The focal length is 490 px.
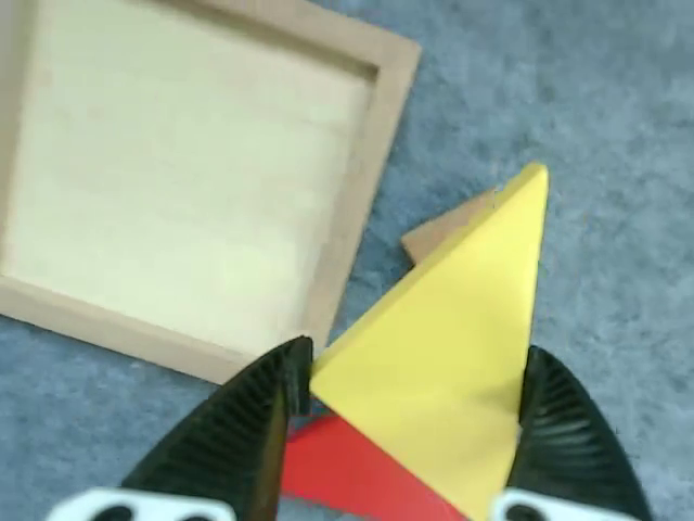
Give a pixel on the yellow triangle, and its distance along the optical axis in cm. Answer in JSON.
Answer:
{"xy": [445, 326], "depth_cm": 11.4}

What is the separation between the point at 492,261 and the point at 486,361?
0.079 ft

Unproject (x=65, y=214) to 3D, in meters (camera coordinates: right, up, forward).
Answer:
(-0.095, 0.015, 0.159)

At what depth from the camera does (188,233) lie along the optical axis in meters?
0.160

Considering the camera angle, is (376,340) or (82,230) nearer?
(376,340)

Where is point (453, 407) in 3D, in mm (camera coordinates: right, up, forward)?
(23, -36, 119)

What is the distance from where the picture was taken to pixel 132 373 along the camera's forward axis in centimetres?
17.3

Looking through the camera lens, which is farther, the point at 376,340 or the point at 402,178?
the point at 402,178

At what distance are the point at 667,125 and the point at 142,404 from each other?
0.197m

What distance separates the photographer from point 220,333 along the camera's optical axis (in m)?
0.166

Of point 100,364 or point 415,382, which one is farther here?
point 100,364

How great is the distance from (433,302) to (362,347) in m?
0.020

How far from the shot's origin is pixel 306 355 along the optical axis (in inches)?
4.63

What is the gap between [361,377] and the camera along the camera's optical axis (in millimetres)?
118

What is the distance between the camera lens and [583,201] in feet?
0.513

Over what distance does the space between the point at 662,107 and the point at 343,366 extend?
12.5 centimetres

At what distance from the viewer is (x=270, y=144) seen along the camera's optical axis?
0.502 feet

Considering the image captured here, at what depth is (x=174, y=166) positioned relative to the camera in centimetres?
15.5
